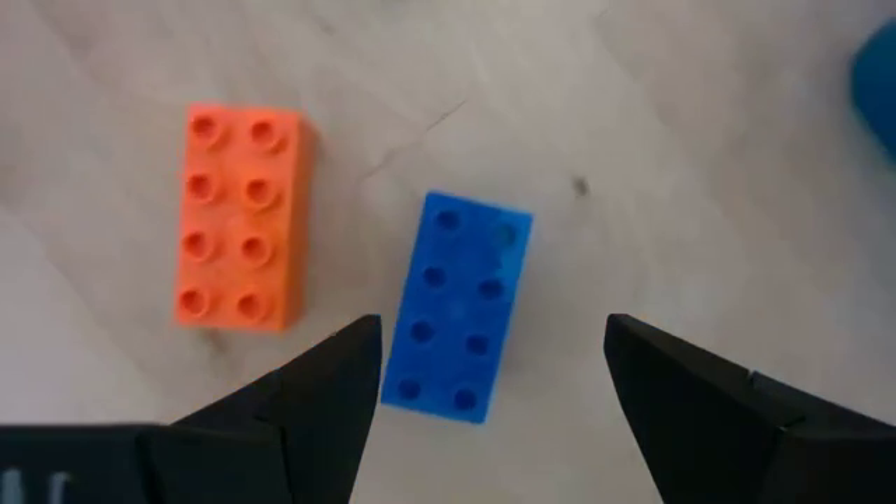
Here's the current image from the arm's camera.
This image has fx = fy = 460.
If the orange block @ [241, 217] should be pushed toward the blue block @ [459, 304], do the fingers go on its right or left side in the camera image?
left
Is the orange block @ [241, 217] lost if only the left half of the frame is kept?
no
Cropping slivers off the image's lower edge, which object is lost sooner, the orange block @ [241, 217] or the blue block @ [459, 304]?
the blue block
